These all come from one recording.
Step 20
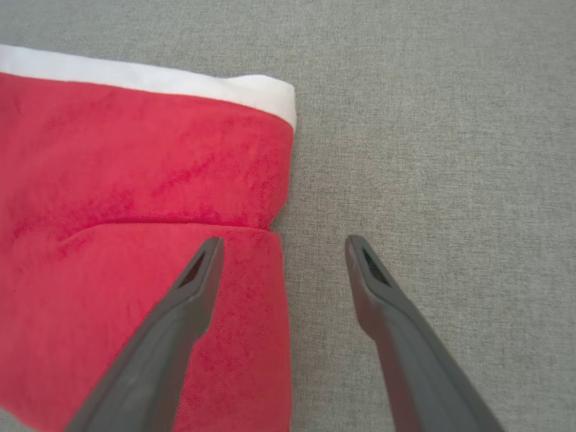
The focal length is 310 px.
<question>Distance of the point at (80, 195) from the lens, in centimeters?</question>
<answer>14.0</answer>
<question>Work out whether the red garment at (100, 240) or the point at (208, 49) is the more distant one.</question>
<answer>point at (208, 49)</answer>
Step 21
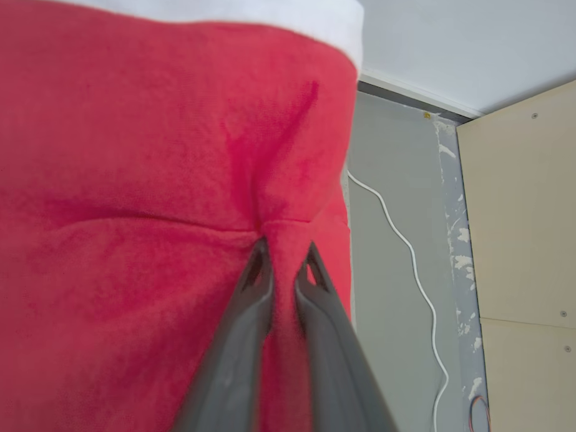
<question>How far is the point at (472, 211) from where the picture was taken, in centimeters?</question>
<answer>89.6</answer>
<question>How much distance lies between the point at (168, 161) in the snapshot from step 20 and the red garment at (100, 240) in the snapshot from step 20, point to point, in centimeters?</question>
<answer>4.6</answer>
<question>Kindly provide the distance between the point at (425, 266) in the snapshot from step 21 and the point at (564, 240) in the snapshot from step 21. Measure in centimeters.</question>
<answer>32.3</answer>
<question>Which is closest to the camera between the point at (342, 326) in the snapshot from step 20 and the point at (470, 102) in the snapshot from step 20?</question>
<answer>point at (342, 326) in the snapshot from step 20</answer>
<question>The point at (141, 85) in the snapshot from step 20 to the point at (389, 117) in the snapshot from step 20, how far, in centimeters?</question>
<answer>12.7</answer>
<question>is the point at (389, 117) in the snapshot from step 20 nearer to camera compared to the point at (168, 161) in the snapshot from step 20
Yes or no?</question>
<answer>No.</answer>
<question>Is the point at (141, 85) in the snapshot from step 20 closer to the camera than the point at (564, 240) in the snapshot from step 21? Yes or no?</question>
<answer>Yes.</answer>
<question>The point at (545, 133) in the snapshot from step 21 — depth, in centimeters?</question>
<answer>76.2</answer>
